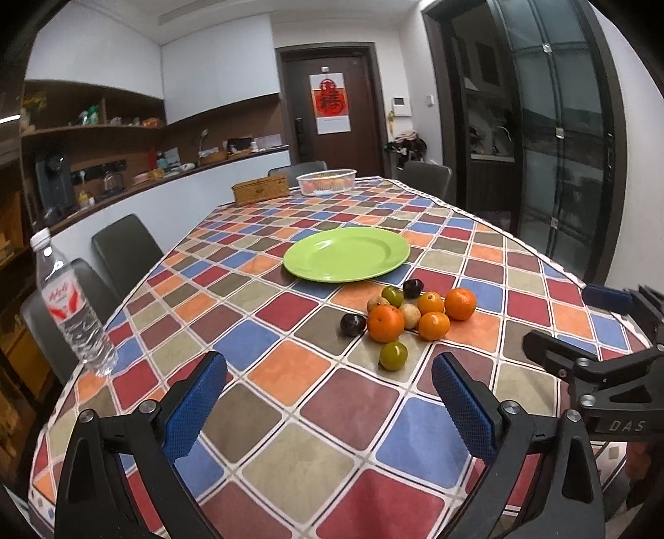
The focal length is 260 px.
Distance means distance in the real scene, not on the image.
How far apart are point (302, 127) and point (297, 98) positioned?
328mm

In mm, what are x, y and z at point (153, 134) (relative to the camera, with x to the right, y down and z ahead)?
(-1573, -1318, 1592)

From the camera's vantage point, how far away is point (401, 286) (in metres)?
0.355

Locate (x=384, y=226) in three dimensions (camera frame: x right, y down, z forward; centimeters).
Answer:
(13.1, -12.9, 57.9)

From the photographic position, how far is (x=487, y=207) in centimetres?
201.4

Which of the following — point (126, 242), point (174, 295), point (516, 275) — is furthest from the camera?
point (126, 242)

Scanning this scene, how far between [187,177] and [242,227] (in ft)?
5.017

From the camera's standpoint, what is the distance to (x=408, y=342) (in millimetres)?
259

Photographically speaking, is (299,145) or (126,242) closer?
(126,242)

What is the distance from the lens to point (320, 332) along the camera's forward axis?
29.4cm

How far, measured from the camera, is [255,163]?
6.215 ft

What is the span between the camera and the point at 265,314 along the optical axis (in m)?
0.337

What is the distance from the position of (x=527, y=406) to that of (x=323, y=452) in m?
0.185

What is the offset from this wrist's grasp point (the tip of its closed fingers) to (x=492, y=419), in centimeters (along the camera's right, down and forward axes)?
(5.1, 0.8, -7.2)

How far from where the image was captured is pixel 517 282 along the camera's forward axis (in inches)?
12.57

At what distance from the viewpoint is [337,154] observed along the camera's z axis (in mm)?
2376

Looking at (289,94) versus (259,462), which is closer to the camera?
(259,462)

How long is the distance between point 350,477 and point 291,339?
0.172 m

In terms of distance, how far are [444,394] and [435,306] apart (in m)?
0.183

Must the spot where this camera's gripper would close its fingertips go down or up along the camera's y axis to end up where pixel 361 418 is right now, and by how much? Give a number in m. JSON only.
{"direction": "down", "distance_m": 0.079}

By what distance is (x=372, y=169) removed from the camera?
249.7cm

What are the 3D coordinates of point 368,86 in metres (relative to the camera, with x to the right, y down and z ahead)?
(0.400, -1.992, 2.027)

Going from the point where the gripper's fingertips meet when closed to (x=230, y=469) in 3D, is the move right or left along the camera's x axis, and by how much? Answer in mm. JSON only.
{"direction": "left", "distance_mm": 80}

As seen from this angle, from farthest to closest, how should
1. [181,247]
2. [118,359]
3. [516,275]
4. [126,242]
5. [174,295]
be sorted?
1. [126,242]
2. [181,247]
3. [174,295]
4. [516,275]
5. [118,359]

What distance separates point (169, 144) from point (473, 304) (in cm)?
268.5

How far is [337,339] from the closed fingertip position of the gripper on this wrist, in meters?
0.154

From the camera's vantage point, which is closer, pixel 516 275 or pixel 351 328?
pixel 351 328
